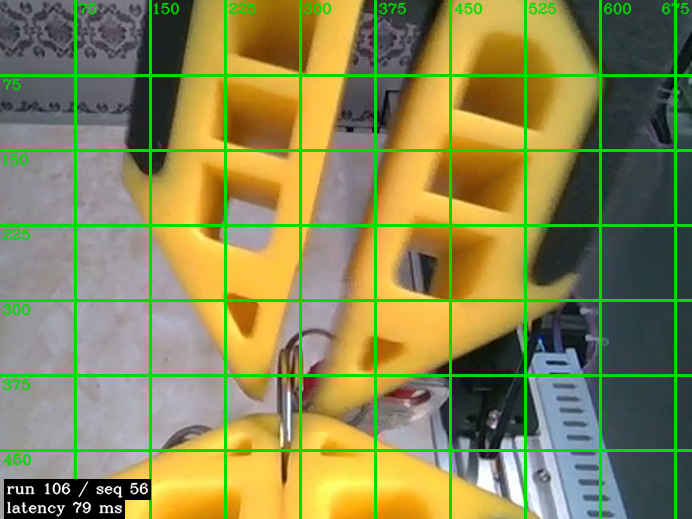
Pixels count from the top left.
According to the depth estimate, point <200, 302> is 89mm from the camera.
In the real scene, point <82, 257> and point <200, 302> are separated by 547mm, point to point.
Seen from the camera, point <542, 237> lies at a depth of 85mm.
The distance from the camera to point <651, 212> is 680mm.
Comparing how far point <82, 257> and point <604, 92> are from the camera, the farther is point <82, 257>.
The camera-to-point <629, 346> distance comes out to 583mm.
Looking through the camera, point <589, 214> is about 85mm away.
